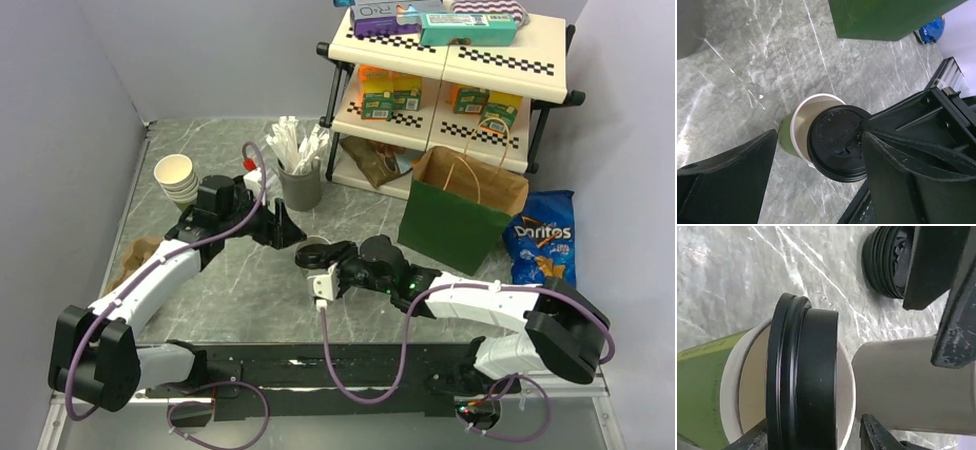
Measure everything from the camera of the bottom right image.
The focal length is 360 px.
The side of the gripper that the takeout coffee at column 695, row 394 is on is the left.
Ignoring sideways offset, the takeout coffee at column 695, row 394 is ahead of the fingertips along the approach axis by 2.9 cm.
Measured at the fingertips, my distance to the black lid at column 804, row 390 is 2.8 cm.
